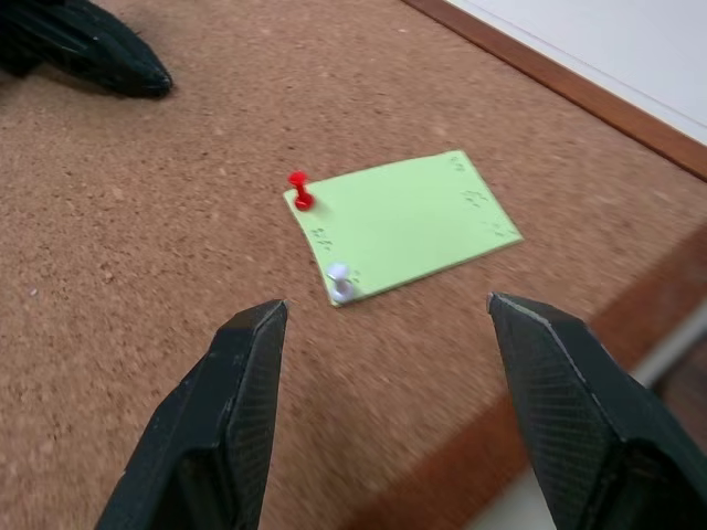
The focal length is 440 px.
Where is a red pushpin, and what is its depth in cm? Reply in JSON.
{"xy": [305, 199], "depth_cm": 16.0}
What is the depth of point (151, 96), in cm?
20.2
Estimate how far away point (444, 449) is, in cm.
11.5
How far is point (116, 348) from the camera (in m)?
0.13
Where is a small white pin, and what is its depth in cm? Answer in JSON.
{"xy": [343, 292], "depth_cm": 14.0}
